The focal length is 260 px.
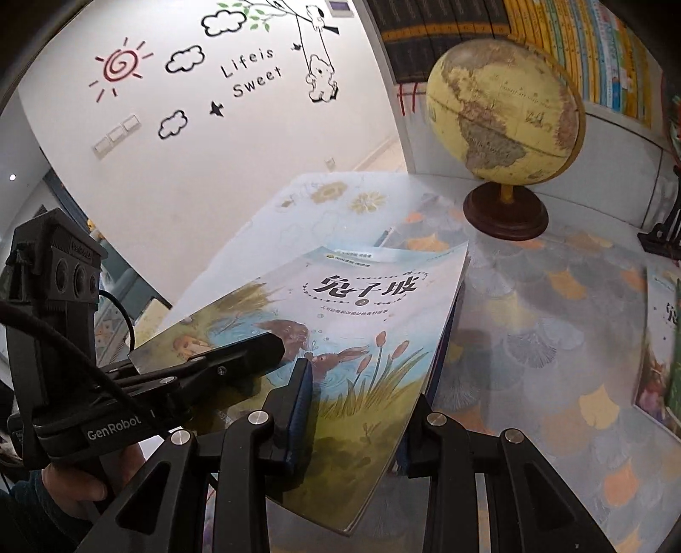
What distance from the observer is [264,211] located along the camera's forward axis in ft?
1.870

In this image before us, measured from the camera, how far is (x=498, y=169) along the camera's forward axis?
0.215 meters

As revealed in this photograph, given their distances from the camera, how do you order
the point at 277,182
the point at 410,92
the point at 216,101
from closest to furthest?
the point at 410,92
the point at 216,101
the point at 277,182

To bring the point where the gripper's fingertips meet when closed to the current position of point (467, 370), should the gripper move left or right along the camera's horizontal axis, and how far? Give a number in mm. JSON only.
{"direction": "right", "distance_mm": 112}

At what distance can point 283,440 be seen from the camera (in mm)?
69

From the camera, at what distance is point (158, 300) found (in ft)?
3.588

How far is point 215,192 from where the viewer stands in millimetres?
1184

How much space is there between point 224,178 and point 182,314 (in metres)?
1.072

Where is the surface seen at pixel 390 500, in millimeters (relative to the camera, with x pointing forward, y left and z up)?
(170, -40, -165)

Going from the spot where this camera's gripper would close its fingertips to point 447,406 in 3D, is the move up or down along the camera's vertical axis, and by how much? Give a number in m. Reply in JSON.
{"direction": "down", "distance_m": 0.055}

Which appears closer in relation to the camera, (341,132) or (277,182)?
(277,182)

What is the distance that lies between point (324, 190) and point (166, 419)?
21.37 inches

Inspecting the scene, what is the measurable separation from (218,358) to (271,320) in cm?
4.9

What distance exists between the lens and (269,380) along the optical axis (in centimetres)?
13.4

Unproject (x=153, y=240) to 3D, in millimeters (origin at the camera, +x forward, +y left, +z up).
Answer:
(1001, 918, 292)

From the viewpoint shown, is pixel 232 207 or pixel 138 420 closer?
pixel 138 420

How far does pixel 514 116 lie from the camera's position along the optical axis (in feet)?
0.499

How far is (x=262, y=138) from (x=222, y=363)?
1585 mm

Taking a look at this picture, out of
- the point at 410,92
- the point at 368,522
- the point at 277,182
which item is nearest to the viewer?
the point at 368,522

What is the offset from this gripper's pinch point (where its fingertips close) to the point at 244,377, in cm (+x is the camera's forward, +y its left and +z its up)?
(0.9, 5.7, -0.7)

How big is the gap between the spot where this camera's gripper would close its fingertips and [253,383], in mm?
52

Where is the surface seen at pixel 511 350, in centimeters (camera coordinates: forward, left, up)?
(21.0, -16.1, -4.7)

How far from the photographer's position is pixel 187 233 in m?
1.137

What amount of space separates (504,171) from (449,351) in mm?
197

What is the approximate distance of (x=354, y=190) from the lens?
0.495m

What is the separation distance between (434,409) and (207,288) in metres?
0.440

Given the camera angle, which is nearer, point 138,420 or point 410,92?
point 138,420
